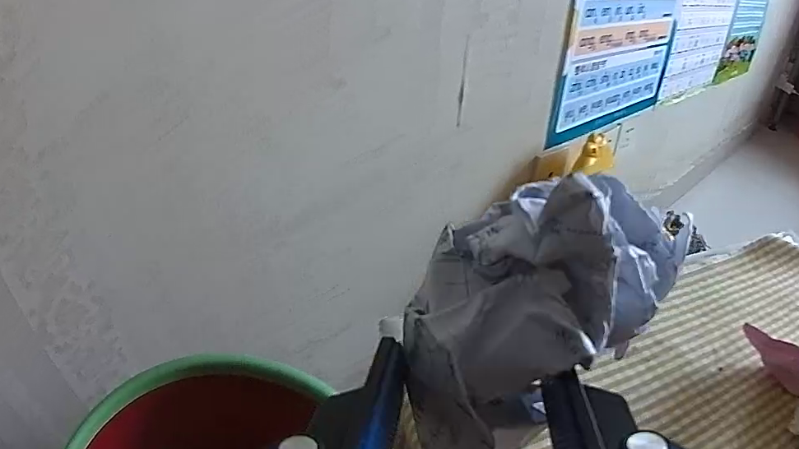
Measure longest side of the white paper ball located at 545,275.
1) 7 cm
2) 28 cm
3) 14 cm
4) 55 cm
1)
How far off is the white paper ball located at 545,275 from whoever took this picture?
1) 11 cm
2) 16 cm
1)
